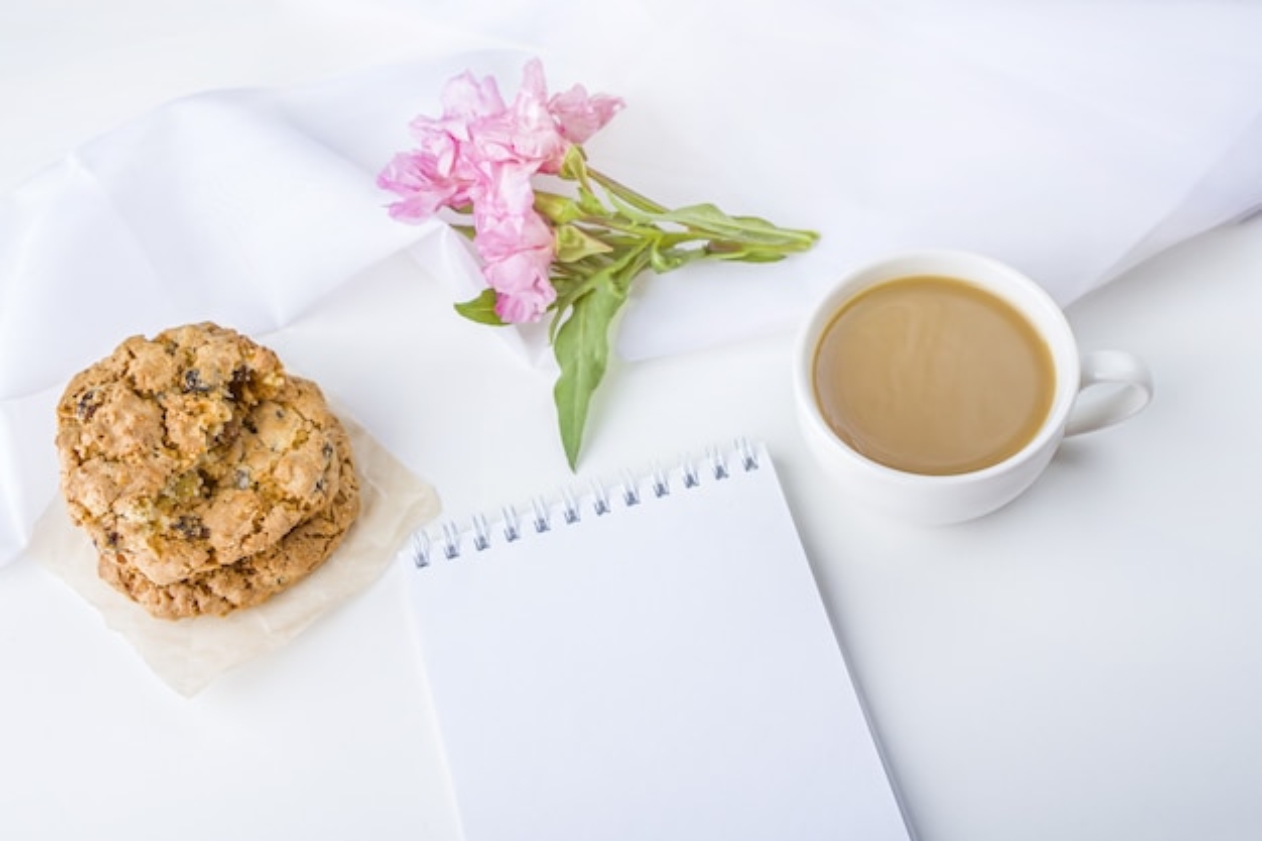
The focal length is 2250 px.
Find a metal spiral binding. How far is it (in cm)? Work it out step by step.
Position in the image: (575, 507)
Endpoints: (410, 551), (756, 454)
Span in the image = √((756 - 410)² + (551 - 454)²) = 359 px
True span ≈ 12.3 cm
Distance = focal length × true span / span in the image = 2250 × 12.3 / 359 = 77.1 cm
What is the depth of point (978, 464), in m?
0.72
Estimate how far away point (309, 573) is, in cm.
76.8
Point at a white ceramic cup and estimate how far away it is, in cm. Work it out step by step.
Position in the image: (1002, 472)
Endpoints: (801, 420), (1148, 372)
Span in the image = √((1148 - 801)² + (420 - 372)²) = 350 px
True span ≈ 11.2 cm
Distance = focal length × true span / span in the image = 2250 × 11.2 / 350 = 72.0 cm
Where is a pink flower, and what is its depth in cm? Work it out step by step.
Position in the image: (496, 174)
Endpoints: (500, 317), (529, 61)
Span in the image = √((529 - 500)² + (317 - 61)²) = 258 px
True span ≈ 8.9 cm
Distance = focal length × true span / span in the image = 2250 × 8.9 / 258 = 77.6 cm
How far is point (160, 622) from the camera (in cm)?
76.0
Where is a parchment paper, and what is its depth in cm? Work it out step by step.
Position in the image: (267, 620)
Endpoints: (105, 620), (436, 511)
Span in the image = √((436 - 105)² + (620 - 511)²) = 348 px
True span ≈ 11.9 cm
Distance = focal length × true span / span in the image = 2250 × 11.9 / 348 = 76.9 cm
